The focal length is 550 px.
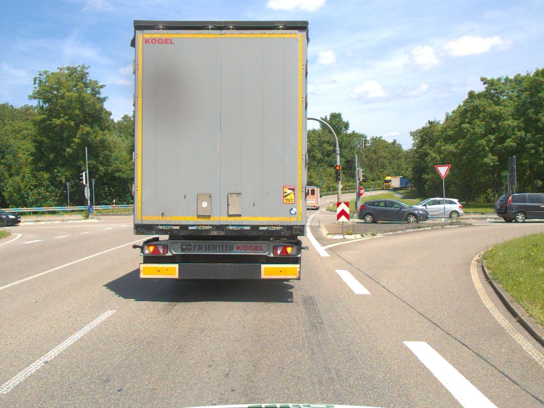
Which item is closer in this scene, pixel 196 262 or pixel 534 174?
pixel 196 262

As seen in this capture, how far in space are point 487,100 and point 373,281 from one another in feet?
161

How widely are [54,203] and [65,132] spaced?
733 cm

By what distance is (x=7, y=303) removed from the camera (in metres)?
8.22

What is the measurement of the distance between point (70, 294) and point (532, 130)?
50754 millimetres

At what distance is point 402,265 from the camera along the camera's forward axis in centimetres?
1290

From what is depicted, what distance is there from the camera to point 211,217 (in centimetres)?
795

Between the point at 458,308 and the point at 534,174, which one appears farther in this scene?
the point at 534,174

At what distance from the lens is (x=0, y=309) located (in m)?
7.64

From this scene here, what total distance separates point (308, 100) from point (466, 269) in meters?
6.31

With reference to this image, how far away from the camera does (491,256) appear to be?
39.8 ft

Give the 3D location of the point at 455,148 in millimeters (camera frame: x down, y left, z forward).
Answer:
(-5207, -18174, 54653)

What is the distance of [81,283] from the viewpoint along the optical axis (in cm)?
1005

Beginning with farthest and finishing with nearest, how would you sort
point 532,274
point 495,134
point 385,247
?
point 495,134 > point 385,247 > point 532,274

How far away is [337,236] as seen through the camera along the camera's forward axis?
21695 millimetres

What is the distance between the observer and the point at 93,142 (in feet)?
182

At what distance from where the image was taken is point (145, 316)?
730cm

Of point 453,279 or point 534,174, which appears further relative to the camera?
point 534,174

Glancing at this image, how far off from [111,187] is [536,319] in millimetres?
56872

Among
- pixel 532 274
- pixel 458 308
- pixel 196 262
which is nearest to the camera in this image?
pixel 458 308

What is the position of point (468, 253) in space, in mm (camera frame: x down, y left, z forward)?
(1350, -5636, 15862)

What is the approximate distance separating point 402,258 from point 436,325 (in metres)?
7.70

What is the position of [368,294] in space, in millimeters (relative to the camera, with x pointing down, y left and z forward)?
(1398, -1555, 8939)
